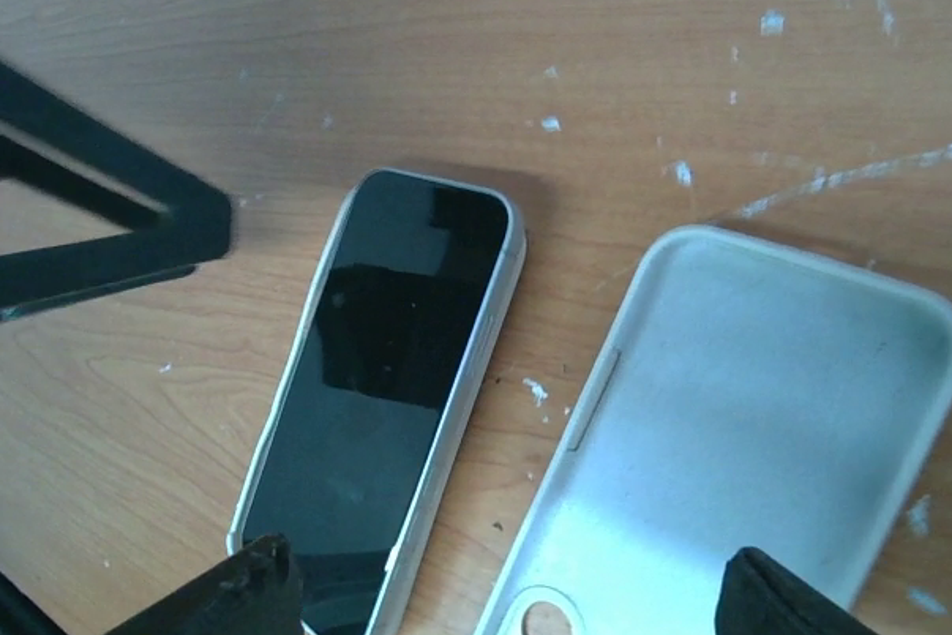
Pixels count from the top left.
The in-plane displacement between the gripper axis and the phone at (416, 278) amounts to 0.030 m to the left and 0.006 m up.
The lateral offset of the case at (769, 390) from the gripper fingertips is 0.063 m to the right.
Ignoring sideways offset, the phone at (416, 278) is ahead of the fingertips along the gripper's pointing direction by 0.110 m.
In this image, the depth of the case at (769, 390) is roughly 0.152 m.
